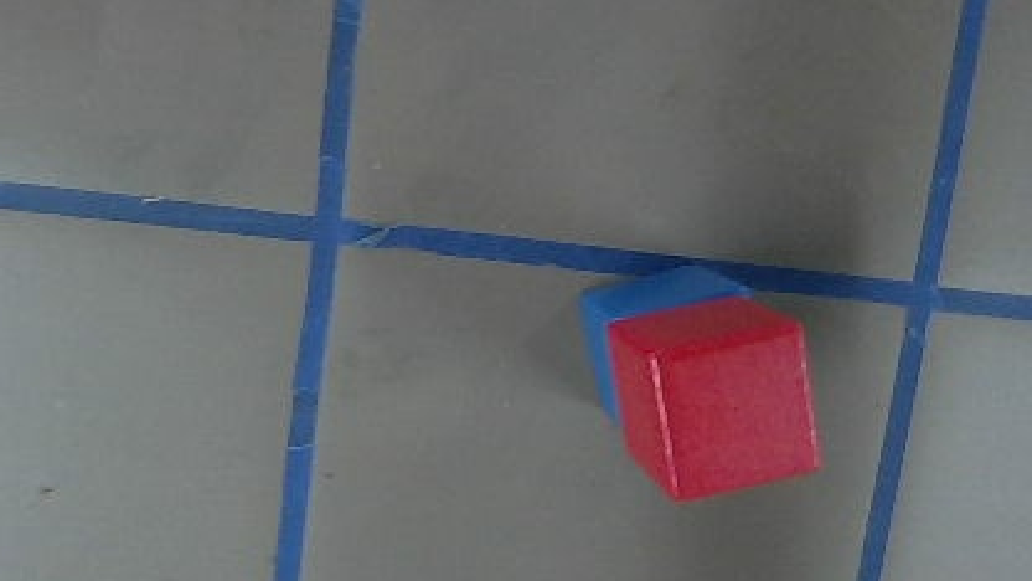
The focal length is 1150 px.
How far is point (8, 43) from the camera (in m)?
0.405
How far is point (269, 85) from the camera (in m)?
0.417
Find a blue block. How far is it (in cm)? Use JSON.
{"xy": [680, 286], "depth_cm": 41.6}
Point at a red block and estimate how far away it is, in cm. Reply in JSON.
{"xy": [713, 373], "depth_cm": 35.1}
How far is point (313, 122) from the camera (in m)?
0.421
